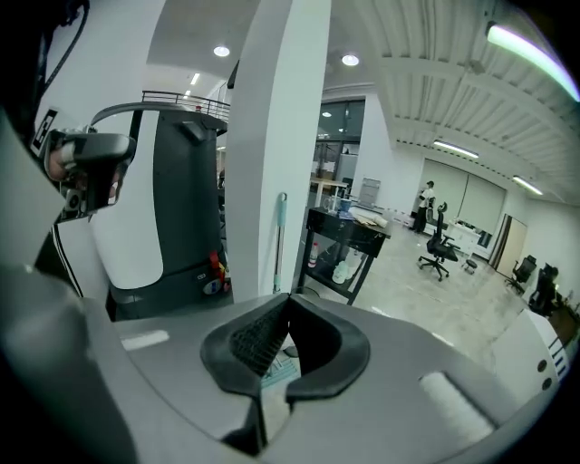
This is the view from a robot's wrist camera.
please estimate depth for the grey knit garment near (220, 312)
I can't tell, because I don't see any grey knit garment.
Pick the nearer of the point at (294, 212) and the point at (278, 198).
The point at (278, 198)
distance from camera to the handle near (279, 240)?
Approximately 42.3cm
